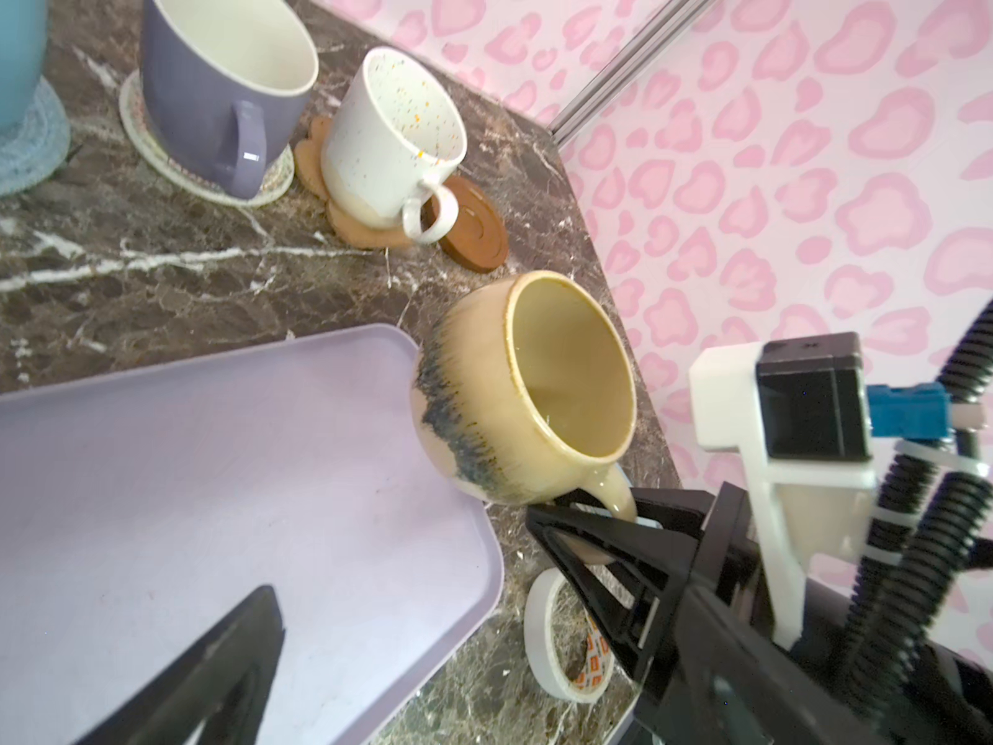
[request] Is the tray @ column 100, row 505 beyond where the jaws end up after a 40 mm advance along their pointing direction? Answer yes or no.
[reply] Yes.
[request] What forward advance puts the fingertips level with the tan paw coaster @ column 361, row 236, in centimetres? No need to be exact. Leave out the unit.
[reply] 31
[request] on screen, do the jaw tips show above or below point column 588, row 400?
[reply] Below.
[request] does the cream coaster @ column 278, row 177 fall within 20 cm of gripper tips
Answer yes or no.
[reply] No.
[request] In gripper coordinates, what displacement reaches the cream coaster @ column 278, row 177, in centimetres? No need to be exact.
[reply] left: 15, up: 7, forward: 29
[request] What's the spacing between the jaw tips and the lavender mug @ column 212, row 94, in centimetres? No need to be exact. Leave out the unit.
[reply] 27
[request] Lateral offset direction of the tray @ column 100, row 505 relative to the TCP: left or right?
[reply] left
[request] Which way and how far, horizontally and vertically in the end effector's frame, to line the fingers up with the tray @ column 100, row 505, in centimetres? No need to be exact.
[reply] left: 18, down: 6
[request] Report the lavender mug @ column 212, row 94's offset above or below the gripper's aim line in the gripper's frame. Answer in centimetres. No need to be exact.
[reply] up: 11
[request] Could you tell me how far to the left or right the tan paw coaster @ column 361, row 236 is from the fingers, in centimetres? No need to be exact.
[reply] left: 9
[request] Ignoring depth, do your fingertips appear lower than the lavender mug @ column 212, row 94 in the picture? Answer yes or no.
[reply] Yes.
